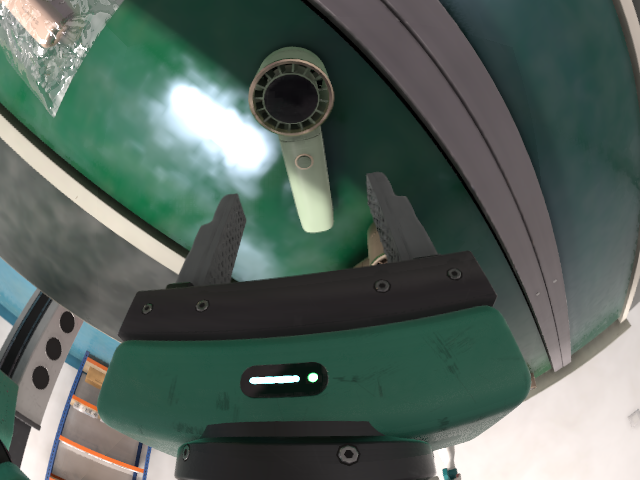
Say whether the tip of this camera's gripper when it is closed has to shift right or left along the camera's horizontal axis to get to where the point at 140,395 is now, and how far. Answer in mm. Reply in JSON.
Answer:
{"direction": "left", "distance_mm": 34}

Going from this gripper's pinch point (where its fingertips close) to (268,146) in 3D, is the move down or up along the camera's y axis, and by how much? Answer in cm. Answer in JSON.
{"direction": "up", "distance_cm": 5.5}

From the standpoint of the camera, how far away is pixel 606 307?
1.592 feet

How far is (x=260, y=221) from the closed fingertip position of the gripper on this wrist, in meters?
0.127

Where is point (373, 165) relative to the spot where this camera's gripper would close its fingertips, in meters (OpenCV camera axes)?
(0.058, -0.042, 0.084)

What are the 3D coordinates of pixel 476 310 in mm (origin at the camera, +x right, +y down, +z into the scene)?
(38, 17, 61)

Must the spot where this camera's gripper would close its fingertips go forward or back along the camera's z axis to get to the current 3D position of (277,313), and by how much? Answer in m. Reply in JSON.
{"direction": "back", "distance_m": 0.092}

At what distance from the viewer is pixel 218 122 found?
0.706ft

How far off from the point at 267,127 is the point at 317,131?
0.035 m

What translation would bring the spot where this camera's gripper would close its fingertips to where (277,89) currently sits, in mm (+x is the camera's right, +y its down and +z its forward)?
(-16, -66, -8)

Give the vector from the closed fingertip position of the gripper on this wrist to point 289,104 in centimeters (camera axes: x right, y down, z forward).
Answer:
(-0.9, -5.9, 0.0)

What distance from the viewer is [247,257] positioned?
12.09 inches

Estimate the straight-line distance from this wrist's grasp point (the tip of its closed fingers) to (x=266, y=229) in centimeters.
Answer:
13.1

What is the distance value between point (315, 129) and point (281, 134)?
0.079ft

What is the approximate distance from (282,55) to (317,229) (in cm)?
15.0

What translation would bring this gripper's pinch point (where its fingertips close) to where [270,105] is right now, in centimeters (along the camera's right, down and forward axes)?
(-2.1, -5.9, -0.1)

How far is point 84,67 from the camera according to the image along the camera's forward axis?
0.162m

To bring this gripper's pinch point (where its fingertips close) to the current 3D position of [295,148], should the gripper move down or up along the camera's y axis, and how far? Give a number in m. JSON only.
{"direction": "up", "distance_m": 0.039}

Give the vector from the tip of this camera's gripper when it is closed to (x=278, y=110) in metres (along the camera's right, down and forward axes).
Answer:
(-0.017, -0.057, 0.002)

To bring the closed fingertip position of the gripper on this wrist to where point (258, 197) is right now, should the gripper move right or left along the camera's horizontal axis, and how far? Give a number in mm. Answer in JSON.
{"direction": "left", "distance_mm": 48}
